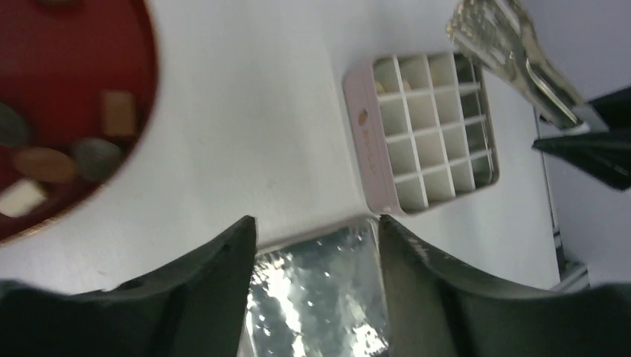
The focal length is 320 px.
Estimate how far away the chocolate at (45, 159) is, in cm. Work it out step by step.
Real size ~ 2.5 cm
Endpoints: (42, 181), (47, 148)
Size in the image = sqrt((47 - 42)**2 + (181 - 148)**2) = 33 px
Depth = focal length * real size / size in the image = 320 * 2.5 / 33 = 24.2 cm
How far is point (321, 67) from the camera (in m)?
0.375
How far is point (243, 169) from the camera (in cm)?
33.0
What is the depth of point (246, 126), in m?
0.332
